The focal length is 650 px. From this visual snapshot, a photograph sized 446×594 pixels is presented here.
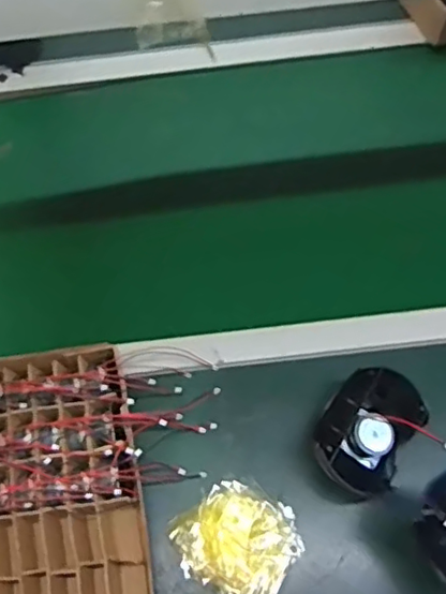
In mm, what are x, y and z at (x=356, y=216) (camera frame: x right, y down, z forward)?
(191, -113, 972)

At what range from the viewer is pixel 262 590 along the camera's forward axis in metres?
0.596

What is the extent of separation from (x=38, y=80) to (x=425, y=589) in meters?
0.830

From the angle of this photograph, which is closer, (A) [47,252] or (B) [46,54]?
(A) [47,252]

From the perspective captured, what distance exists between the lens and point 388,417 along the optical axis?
67.4 centimetres

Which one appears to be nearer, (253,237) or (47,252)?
(47,252)

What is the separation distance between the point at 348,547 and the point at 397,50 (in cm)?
67.9

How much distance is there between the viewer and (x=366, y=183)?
3.131ft

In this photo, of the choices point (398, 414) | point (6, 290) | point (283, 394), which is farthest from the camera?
point (6, 290)

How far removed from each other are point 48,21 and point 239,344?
48.0 cm

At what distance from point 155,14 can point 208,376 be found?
45.9 cm

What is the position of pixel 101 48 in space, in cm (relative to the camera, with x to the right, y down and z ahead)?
(-18.0, -35.8, 97.4)

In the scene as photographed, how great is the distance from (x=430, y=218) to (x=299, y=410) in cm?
37.8

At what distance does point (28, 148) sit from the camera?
37.21 inches

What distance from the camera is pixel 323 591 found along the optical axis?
664 mm

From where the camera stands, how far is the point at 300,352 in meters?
0.782

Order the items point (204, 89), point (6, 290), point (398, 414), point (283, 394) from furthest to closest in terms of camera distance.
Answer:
point (204, 89)
point (6, 290)
point (283, 394)
point (398, 414)

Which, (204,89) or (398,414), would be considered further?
(204,89)

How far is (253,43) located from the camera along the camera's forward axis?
0.974m

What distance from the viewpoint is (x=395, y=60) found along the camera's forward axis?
3.166 ft

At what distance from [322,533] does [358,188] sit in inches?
19.47

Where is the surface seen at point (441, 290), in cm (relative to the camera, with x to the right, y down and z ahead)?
(31.9, -0.6, 98.9)

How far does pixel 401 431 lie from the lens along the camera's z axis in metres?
0.694
